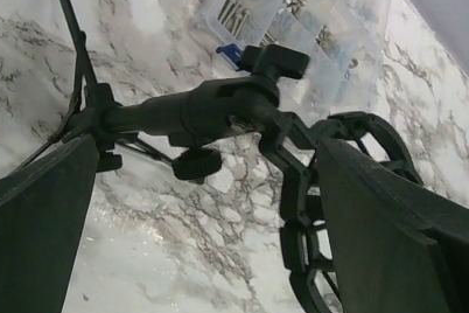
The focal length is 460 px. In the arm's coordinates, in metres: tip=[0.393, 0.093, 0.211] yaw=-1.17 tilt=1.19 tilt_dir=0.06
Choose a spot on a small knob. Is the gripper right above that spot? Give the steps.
Small knob: at (194, 164)
Spot straight below the gripper: (32, 167)
Gap right in the picture ≈ 0.021 m
Gap up in the picture ≈ -0.002 m
Picture right, in the arm's axes = (cos(yaw), sin(yaw)) = (cos(-1.17), sin(-1.17)) = (0.390, -0.921)
Picture up, in the arm's axes = (-sin(yaw), cos(yaw)) = (0.921, 0.390)
Move = gap right × picture right + gap up × picture up = 0.021 × (0.390, -0.921) + (-0.002) × (0.921, 0.390) = (0.006, -0.020) m
Target = tip + move = (0.393, 0.093) + (0.006, -0.020) = (0.399, 0.073) m
Length of the move = √(0.006² + (-0.020)²) = 0.021 m
Lined up (within 0.02 m)? 0.021 ≥ 0.02, so no
